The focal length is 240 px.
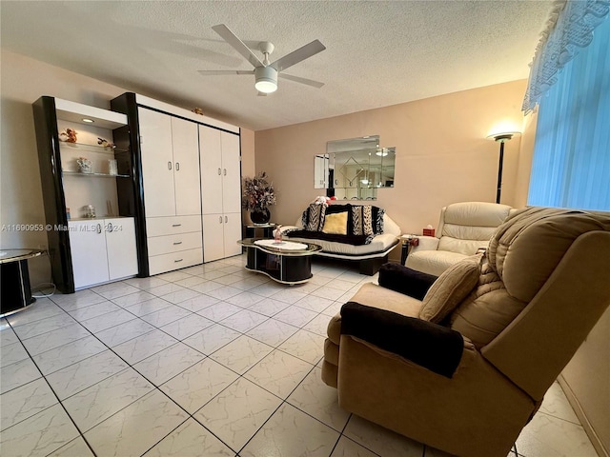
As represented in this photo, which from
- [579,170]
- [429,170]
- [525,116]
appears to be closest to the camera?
[579,170]

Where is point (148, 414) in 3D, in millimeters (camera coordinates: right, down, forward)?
(-797, 947, 1225)

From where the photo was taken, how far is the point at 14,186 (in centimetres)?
261

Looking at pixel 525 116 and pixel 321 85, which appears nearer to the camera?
pixel 321 85

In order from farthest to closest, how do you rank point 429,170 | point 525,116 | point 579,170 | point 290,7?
1. point 429,170
2. point 525,116
3. point 290,7
4. point 579,170

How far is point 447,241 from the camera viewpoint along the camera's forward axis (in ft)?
10.0

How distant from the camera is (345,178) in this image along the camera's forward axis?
4.44m

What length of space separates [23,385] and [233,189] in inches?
134

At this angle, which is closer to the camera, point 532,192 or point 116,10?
point 116,10

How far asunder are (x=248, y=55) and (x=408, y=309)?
227 cm

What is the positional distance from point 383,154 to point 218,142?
276 cm

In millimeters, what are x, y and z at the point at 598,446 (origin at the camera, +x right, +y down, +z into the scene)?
(1287, 957, 1059)

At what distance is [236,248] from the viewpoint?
15.0 ft

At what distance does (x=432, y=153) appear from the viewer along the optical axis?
11.9 ft

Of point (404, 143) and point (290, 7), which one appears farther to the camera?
point (404, 143)

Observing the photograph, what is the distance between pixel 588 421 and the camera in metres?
1.15

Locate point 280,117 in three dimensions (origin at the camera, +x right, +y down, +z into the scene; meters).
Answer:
(-0.45, -2.03, 4.41)

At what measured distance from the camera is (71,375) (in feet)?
4.86

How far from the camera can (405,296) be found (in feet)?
5.27

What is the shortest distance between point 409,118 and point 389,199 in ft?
4.16

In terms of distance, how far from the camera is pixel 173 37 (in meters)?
2.21

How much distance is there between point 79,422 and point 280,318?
136 centimetres

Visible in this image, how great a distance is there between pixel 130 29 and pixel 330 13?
1.74 meters
